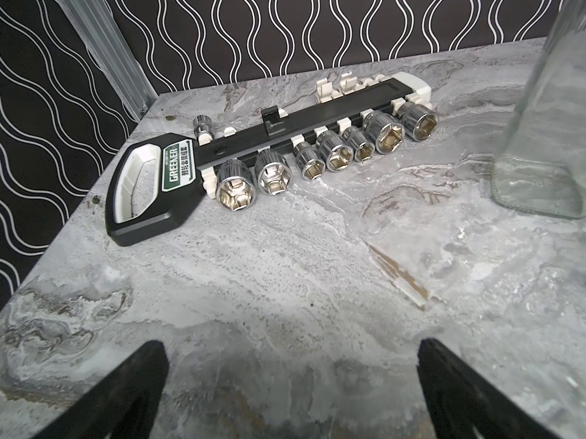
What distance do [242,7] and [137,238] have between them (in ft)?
1.045

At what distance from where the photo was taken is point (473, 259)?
6.51 inches

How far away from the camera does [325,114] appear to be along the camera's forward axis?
10.16 inches

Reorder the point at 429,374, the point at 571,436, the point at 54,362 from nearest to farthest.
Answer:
the point at 429,374 < the point at 571,436 < the point at 54,362

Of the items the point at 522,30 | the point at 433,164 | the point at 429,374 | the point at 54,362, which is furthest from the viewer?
the point at 522,30

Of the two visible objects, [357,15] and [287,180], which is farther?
[357,15]

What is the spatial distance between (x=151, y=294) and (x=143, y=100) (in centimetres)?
36.1

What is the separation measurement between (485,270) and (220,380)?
16.5 centimetres

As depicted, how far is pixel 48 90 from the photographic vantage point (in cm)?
30.7

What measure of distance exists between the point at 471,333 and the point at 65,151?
440 mm

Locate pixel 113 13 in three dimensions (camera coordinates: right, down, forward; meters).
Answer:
(-0.250, -0.271, 0.358)

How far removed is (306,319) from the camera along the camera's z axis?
16.2 cm

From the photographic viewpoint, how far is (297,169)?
0.792 ft

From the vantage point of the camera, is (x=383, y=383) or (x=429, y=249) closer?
(x=383, y=383)

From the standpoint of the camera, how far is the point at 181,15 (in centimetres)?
35.7

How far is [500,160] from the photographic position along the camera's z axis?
20.7 centimetres

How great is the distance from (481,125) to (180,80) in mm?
422

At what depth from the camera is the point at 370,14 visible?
1.128 ft

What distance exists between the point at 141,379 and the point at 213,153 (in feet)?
0.649

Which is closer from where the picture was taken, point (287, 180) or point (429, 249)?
point (429, 249)

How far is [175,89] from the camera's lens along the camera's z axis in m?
0.432

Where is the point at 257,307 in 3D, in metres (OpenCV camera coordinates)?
(-0.022, 0.052, 0.171)

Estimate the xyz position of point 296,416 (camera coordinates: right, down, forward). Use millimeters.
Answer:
(2, 91, 135)
